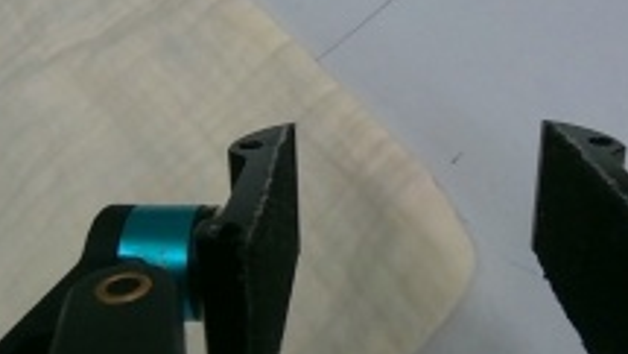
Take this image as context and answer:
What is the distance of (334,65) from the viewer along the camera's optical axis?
190 mm

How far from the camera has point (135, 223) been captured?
0.269ft

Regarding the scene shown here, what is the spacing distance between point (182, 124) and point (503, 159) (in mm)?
92

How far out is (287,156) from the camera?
0.101 metres

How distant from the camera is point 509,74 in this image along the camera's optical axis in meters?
0.179

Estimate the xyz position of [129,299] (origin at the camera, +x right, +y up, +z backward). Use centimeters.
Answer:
(-1.9, -1.3, -6.8)

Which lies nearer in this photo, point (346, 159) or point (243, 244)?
point (243, 244)

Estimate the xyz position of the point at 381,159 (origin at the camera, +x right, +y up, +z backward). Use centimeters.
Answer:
(1.8, 0.5, -17.2)

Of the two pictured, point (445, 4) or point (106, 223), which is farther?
point (445, 4)

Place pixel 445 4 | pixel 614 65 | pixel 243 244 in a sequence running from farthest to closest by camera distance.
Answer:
pixel 445 4
pixel 614 65
pixel 243 244

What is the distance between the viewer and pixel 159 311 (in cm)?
6.6

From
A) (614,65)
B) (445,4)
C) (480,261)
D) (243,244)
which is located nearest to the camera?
(243,244)

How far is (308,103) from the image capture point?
185 millimetres

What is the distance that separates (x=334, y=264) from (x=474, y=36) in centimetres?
8.2

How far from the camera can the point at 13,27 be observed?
219mm

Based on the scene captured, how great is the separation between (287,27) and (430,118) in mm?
57

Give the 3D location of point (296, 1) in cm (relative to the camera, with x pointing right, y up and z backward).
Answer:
(-0.5, 5.7, -20.6)

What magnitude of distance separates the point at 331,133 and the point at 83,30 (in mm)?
96

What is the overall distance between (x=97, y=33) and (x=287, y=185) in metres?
0.141

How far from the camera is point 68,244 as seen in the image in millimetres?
174

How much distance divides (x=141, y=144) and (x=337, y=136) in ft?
0.187

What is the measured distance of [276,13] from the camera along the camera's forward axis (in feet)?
0.672

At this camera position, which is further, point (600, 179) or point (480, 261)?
point (480, 261)
